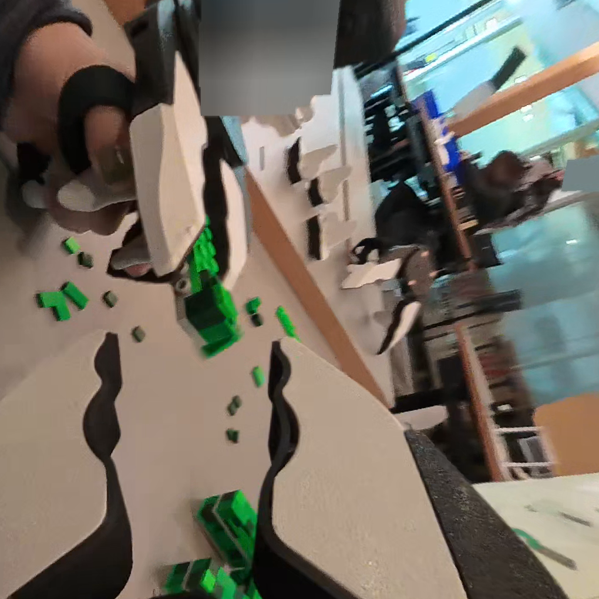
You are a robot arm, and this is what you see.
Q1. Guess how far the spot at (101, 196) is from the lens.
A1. I'd estimate 6.8 inches.

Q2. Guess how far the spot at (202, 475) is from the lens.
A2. I'd estimate 12.0 inches.

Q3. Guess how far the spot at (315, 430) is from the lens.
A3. I'd estimate 3.6 inches.

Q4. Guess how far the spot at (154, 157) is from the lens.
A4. I'd estimate 6.0 inches.

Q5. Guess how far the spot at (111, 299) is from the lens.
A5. I'd estimate 10.9 inches.

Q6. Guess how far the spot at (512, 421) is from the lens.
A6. I'd estimate 85.8 inches.

